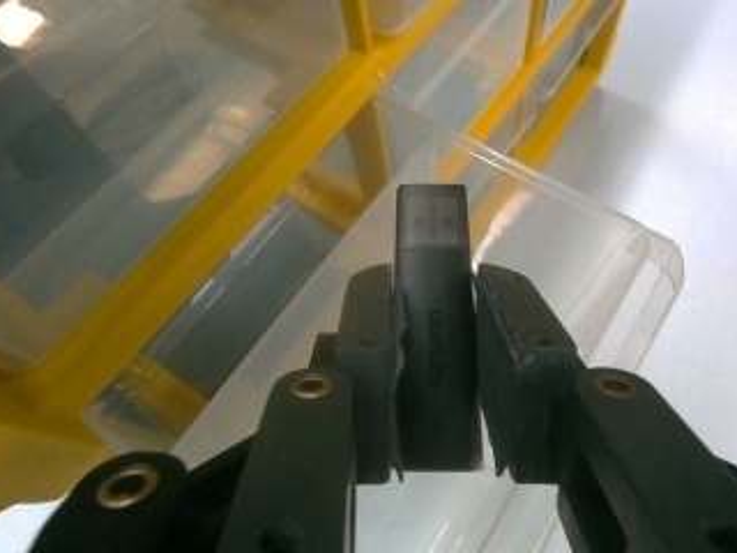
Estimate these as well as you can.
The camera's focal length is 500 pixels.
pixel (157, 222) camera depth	4.7 inches
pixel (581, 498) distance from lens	2.6 inches
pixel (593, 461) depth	2.4 inches
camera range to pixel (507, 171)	5.6 inches
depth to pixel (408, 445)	3.3 inches
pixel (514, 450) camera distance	3.0 inches
